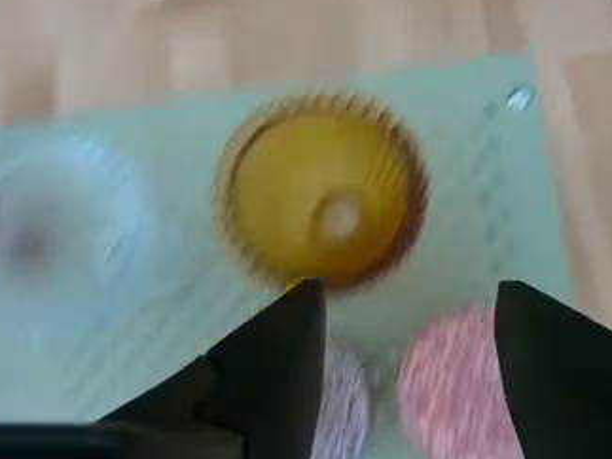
If we keep only the pixel columns to the right of the pink cup at (470,395)'s center, is the amber cup at (321,194)'s center kept?
Answer: no
If the robot grabbed the pink cup at (470,395) when it meant to grab the mauve cup at (343,410), did it err to the left or right?
Answer: right
